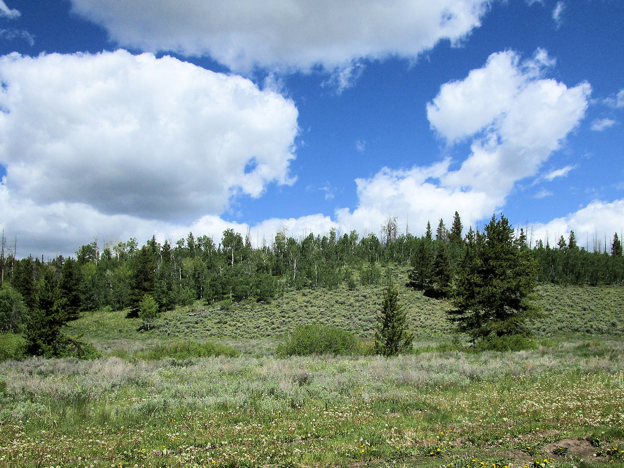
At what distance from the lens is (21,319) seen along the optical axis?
5555 centimetres

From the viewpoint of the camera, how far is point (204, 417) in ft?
26.4

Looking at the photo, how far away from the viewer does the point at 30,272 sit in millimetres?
73738

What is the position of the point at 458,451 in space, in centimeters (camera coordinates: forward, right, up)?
(591, 243, -362)

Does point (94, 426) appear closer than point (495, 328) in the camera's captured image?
Yes

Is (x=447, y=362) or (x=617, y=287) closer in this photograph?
(x=447, y=362)

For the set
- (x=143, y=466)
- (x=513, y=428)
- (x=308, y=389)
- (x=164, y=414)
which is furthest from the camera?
(x=308, y=389)

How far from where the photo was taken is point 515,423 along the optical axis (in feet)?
23.3

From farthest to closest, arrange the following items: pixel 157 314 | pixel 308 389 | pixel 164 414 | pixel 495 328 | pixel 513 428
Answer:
pixel 157 314 → pixel 495 328 → pixel 308 389 → pixel 164 414 → pixel 513 428

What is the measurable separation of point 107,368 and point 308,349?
10117 millimetres

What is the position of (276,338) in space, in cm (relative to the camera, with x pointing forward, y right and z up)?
(4344, -412, -1247)

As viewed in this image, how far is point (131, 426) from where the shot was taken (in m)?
7.72

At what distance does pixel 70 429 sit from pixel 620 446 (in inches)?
393

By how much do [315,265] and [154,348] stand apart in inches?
2037

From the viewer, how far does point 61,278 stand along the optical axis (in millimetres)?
60383

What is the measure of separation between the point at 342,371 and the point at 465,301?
14641 millimetres

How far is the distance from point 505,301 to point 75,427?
24.1 m

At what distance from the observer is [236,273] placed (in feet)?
233

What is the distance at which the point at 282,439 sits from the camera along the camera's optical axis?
262 inches

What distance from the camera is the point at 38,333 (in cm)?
2277

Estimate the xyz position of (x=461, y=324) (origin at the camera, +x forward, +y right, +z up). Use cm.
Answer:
(2491, 1048, -639)

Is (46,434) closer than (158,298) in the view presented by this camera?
Yes

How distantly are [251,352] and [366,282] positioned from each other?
1855 inches
